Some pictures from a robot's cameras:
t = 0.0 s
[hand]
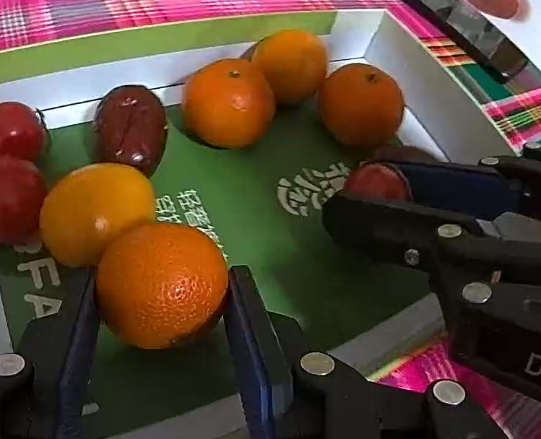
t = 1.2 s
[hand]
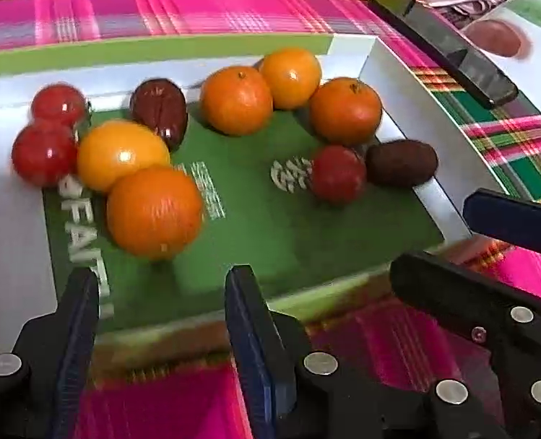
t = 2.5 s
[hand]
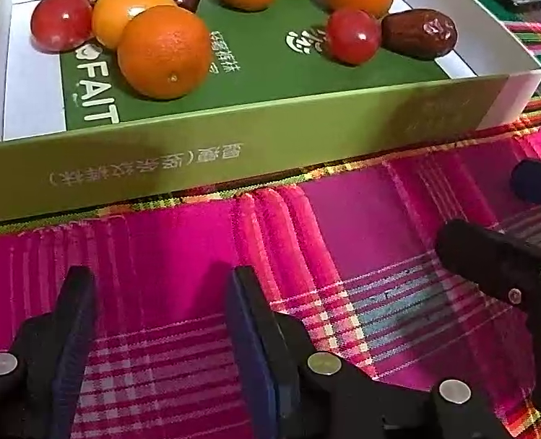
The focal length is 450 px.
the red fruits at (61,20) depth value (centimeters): 15.9
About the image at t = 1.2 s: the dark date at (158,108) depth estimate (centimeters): 19.4
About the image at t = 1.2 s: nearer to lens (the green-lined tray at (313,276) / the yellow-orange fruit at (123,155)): yellow-orange fruit
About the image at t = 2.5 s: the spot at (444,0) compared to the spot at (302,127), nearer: spot at (302,127)
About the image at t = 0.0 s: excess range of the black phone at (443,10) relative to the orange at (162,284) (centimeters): 21.5
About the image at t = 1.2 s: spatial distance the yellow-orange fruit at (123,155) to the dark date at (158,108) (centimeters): 4.0
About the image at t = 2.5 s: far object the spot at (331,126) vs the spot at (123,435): spot at (331,126)
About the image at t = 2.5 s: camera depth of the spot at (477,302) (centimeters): 14.8
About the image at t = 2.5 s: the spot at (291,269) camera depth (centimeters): 14.2
